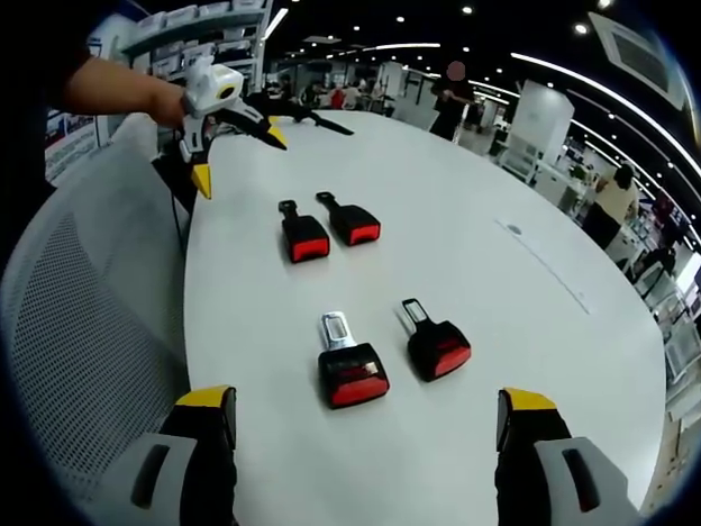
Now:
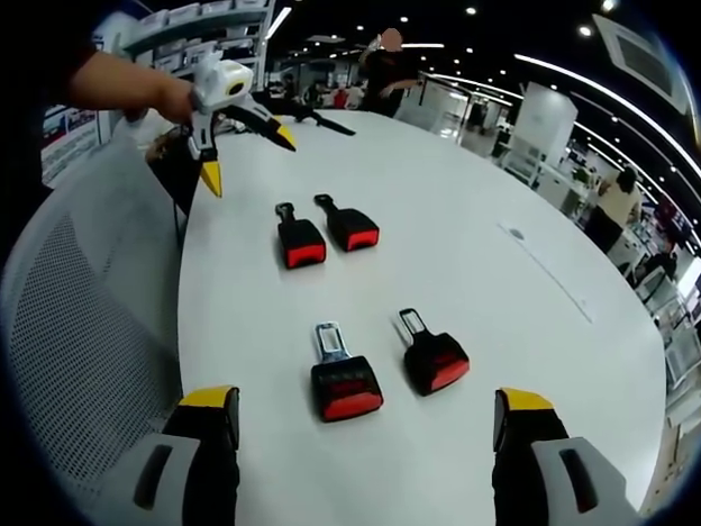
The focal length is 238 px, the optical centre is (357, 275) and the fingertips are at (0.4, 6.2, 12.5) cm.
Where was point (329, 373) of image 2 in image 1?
[336, 360]
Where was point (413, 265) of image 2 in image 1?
[414, 259]
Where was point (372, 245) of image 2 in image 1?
[374, 239]
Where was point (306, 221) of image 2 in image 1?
[309, 218]
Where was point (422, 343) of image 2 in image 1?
[425, 331]
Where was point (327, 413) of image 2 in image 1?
[335, 398]
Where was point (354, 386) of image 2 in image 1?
[361, 371]
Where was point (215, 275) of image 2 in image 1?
[220, 272]
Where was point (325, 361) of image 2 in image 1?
[331, 348]
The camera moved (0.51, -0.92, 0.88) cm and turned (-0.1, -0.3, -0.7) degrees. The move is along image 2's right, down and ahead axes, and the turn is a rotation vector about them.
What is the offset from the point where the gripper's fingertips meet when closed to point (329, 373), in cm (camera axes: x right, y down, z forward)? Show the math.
In image 1: (336, 360)
Lens distortion: too large to triangulate
Estimated depth ≈ 17.5 cm
Right of the camera ≈ -2.3 cm
Down from the camera ≈ 7.7 cm
From the fingertips = (right, down, depth) - fingertips = (-2.3, 7.7, 17.5) - (0.4, 6.2, 12.5) = (-2.7, 1.5, 5.0) cm
Would closing now pinch that exact spot? no
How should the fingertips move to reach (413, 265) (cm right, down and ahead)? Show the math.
In image 1: (414, 259)
Lens distortion: small
Without the rotation = (414, 259) rotated by (0.1, 0.3, 0.7) degrees = (416, 259)
Disparity in y = 259 - 265 = -6 px, too small to triangulate
Estimated depth ≈ 32.1 cm
Right of the camera ≈ 7.7 cm
Down from the camera ≈ -1.3 cm
From the fingertips = (right, down, depth) - fingertips = (7.7, -1.3, 32.1) - (0.4, 6.2, 12.5) = (7.3, -7.5, 19.6) cm
Would closing now pinch that exact spot? no
